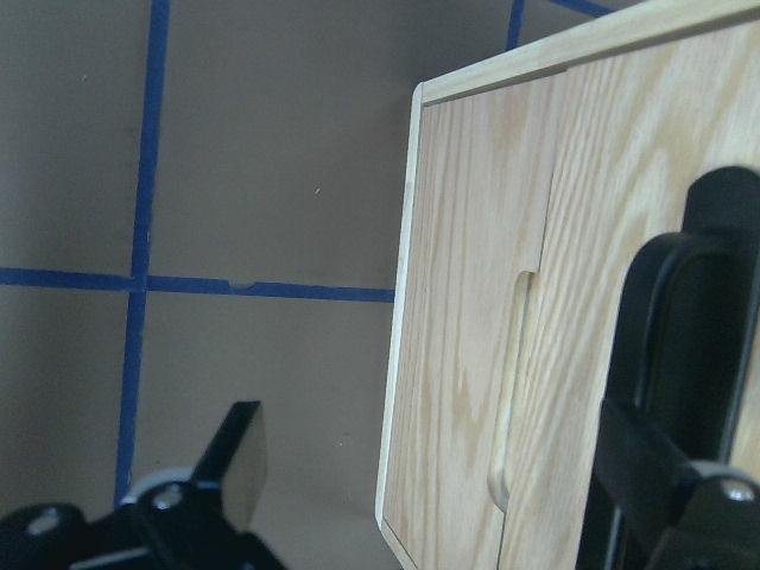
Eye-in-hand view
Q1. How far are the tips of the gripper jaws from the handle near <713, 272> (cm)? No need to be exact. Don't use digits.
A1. Nine centimetres.

